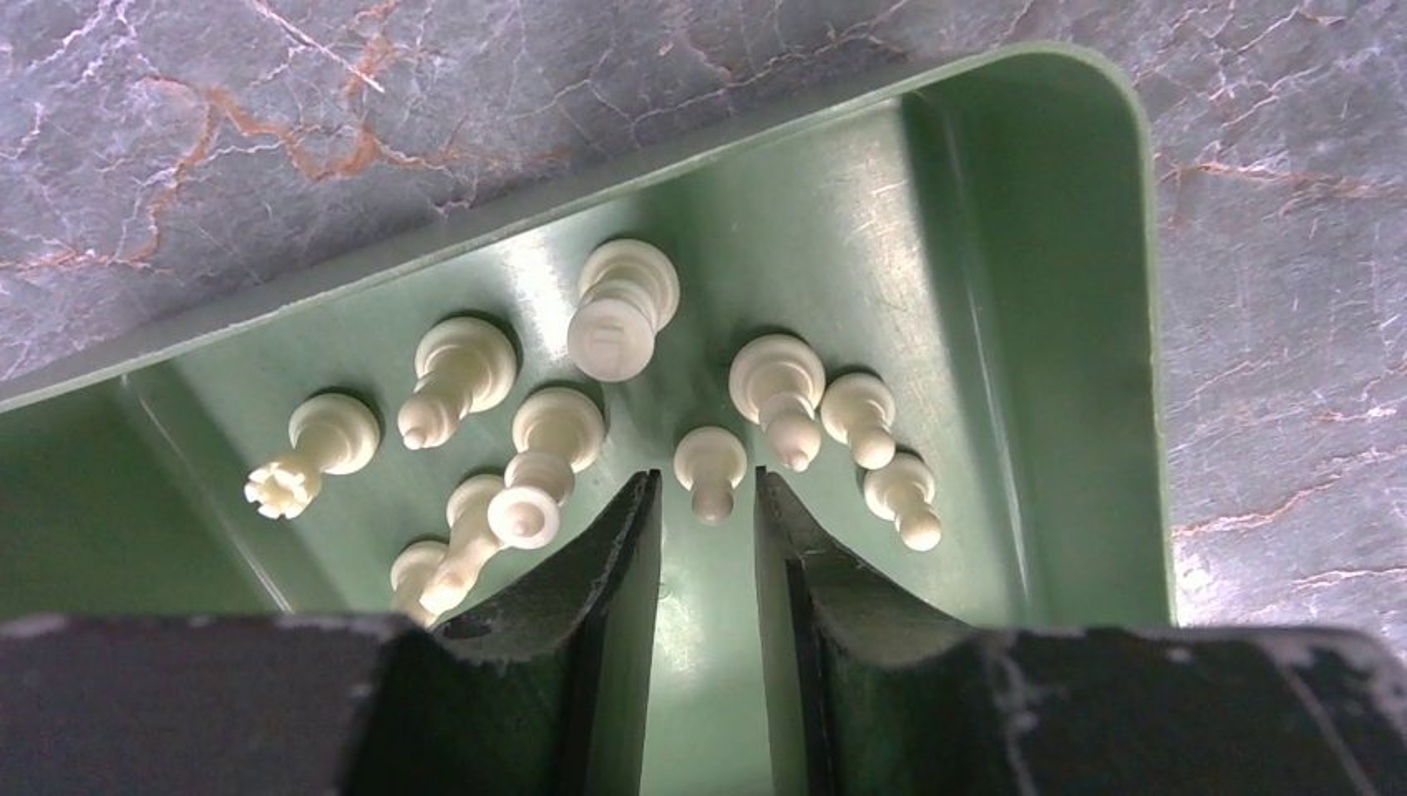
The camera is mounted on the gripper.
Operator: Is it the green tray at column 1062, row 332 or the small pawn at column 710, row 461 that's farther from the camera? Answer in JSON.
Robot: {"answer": "small pawn"}
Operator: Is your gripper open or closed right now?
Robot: Partly open
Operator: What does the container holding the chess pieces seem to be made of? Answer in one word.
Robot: Plastic
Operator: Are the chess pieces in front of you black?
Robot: No, the chess pieces are an off-white cream colour.
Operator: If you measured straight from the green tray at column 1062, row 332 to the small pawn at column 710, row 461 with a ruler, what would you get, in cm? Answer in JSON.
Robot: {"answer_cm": 7.2}
